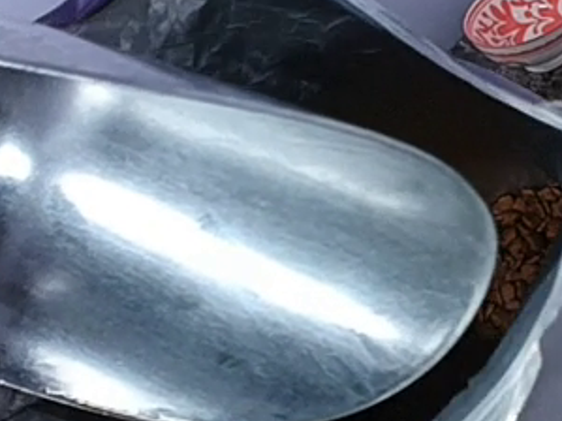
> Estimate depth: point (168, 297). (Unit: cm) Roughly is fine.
Approximately 10 cm.
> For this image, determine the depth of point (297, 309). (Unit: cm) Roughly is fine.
Approximately 9 cm.
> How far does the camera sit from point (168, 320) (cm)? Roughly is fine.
Approximately 10 cm.
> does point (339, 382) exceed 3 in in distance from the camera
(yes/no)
Yes.
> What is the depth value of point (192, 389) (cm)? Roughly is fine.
Approximately 10 cm.
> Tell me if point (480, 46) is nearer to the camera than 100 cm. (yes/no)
Yes.
